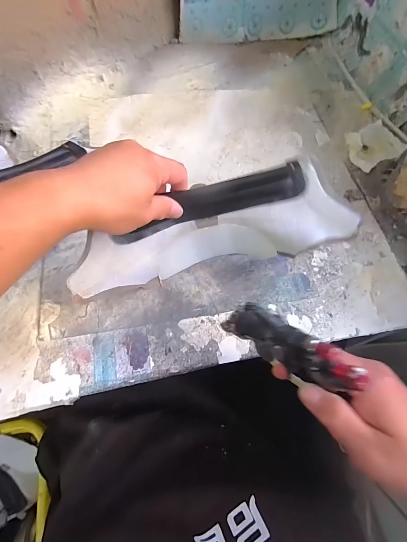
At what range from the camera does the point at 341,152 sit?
0.536 meters

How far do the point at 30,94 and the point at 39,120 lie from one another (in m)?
0.041

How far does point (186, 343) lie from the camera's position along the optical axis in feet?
1.210

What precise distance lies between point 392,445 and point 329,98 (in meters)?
0.668

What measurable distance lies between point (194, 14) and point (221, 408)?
0.832 metres

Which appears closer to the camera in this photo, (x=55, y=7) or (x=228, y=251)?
(x=228, y=251)

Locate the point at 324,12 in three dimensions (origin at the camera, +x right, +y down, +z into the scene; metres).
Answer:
(0.307, -0.655, 0.705)

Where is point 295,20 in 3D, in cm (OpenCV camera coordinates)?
(23.4, -63.8, 70.6)

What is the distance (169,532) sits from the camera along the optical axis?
28.7 cm

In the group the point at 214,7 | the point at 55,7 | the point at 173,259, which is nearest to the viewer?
the point at 173,259

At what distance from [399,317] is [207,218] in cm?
30.5

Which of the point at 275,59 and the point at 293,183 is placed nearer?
the point at 293,183

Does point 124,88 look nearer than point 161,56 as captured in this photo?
Yes

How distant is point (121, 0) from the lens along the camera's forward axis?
547mm

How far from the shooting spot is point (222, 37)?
68.3 centimetres

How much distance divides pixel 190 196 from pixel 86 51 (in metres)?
0.461

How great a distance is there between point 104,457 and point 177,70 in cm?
76.5

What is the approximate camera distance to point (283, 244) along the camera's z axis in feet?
1.205

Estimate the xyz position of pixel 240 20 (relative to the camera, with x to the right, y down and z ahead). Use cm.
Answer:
(8.9, -60.3, 66.8)

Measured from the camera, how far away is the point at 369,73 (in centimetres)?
62.1

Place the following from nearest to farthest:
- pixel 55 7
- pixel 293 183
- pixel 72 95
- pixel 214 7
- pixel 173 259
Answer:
pixel 293 183 → pixel 173 259 → pixel 55 7 → pixel 72 95 → pixel 214 7

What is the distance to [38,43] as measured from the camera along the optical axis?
1.567 feet

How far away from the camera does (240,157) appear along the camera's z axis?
20.39 inches
